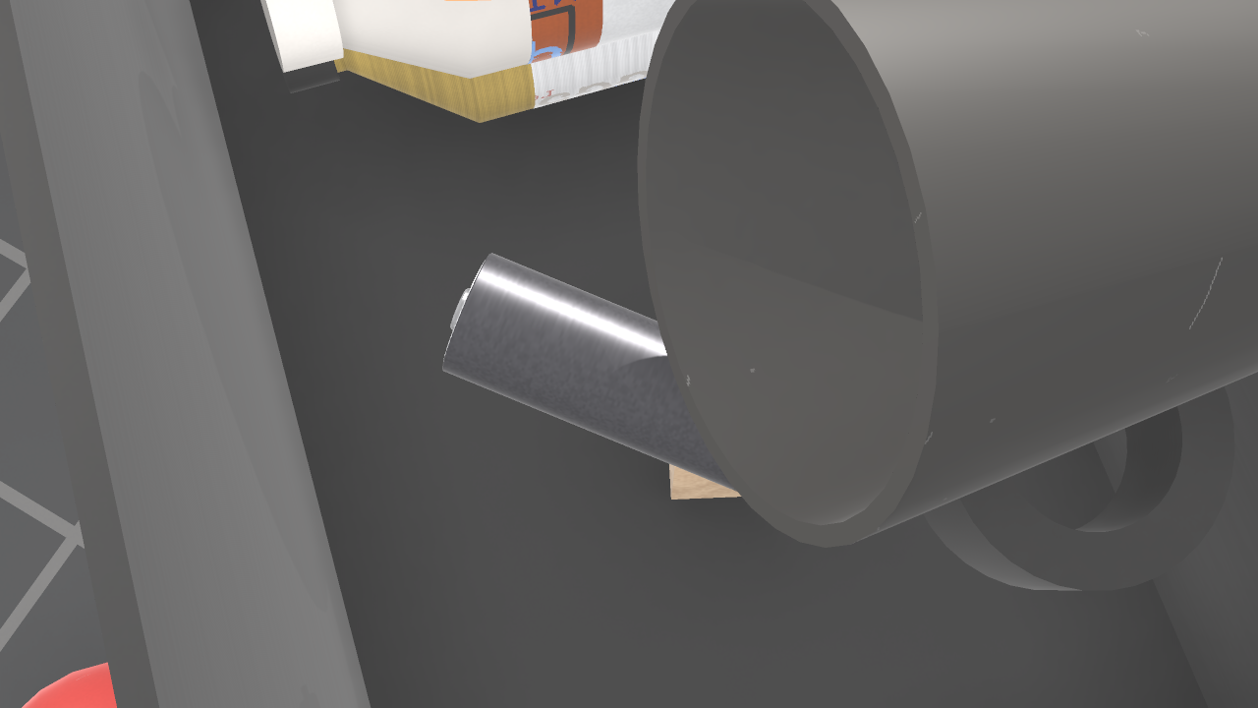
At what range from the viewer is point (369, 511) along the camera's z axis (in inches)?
16.00

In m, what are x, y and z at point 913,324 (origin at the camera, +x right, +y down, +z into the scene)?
(0.045, -0.005, 0.256)

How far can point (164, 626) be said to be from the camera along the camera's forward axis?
189mm

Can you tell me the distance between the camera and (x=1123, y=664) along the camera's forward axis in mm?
394

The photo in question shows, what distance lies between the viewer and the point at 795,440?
240 millimetres

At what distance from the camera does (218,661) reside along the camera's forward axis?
216 mm

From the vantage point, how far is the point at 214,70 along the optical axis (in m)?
0.450

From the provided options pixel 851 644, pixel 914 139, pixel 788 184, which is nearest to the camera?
pixel 914 139

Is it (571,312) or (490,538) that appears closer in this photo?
(571,312)

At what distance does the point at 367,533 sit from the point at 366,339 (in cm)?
5.2

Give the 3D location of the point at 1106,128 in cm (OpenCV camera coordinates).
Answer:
(5.7, -2.7, 19.4)

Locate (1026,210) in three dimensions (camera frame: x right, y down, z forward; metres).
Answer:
(0.045, -0.016, 0.186)

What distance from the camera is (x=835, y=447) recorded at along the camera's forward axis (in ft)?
0.781

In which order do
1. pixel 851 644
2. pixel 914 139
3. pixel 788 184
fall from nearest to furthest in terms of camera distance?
1. pixel 914 139
2. pixel 788 184
3. pixel 851 644

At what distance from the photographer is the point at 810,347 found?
251mm

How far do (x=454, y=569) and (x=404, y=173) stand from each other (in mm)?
110

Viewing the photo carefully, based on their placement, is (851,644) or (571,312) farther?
(851,644)

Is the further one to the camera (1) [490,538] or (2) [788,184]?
(1) [490,538]

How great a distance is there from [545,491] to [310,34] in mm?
131

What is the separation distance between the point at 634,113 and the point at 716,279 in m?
0.203

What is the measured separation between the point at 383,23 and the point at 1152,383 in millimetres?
189

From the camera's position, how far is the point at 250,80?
449 mm

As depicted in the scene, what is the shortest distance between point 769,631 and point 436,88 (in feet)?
0.516
